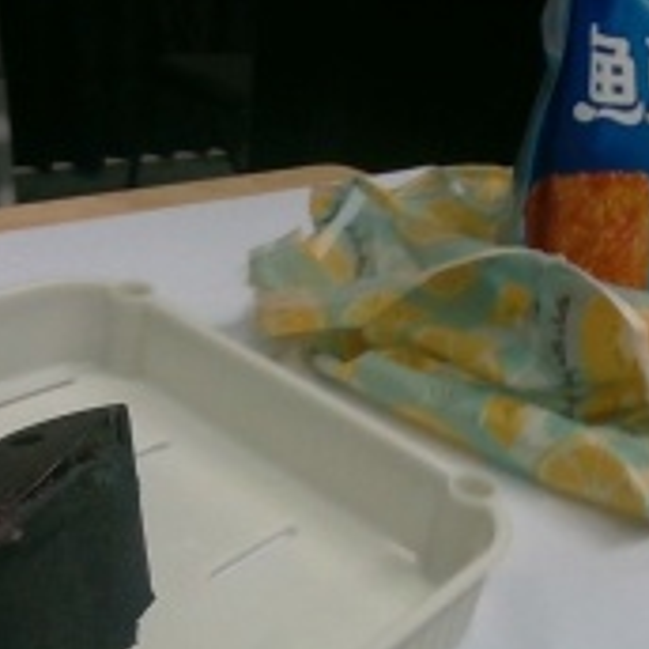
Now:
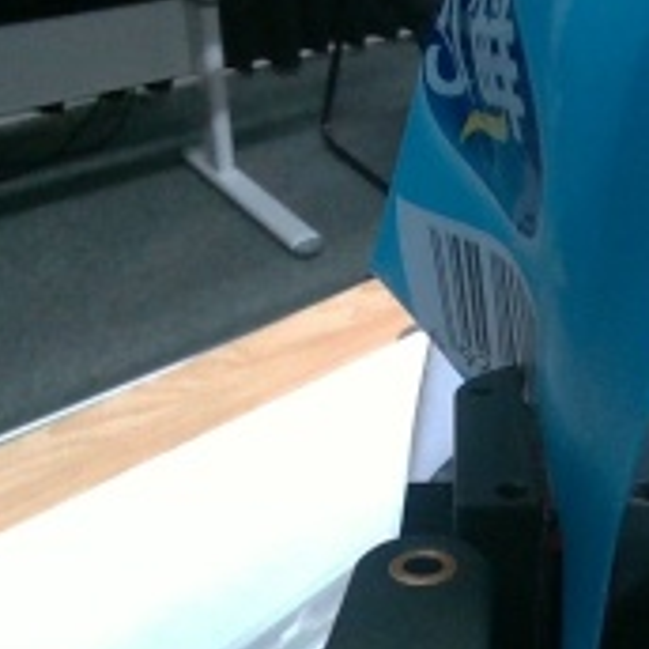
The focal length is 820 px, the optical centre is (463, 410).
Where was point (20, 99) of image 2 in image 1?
out of view
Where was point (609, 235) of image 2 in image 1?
moved
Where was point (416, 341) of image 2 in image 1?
[144, 218]
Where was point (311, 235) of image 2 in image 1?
hidden
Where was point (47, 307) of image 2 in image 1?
out of view
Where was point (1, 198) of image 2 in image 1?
out of view
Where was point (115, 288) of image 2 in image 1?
out of view
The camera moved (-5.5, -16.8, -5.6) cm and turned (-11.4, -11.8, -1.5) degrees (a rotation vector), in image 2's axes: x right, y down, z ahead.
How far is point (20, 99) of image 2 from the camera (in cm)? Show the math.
In image 1: out of view, so can't triangulate
Depth by eye ~ 153.3 cm
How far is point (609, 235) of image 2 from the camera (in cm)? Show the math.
In image 1: it moved, so can't triangulate
Depth by eye ~ 5.9 cm
